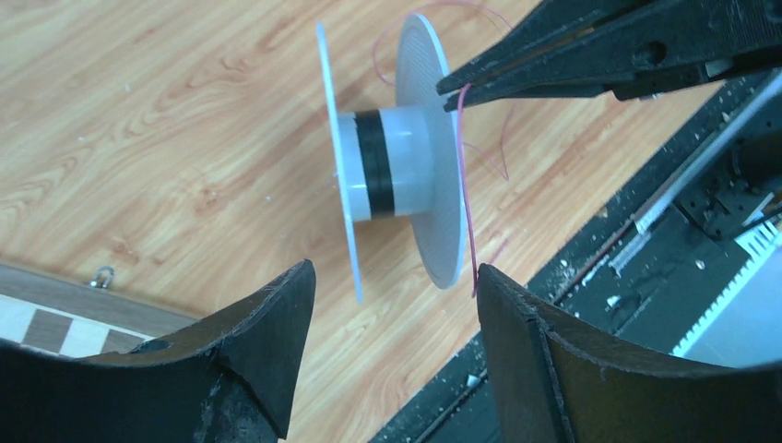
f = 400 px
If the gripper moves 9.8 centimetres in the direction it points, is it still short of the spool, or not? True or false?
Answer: true
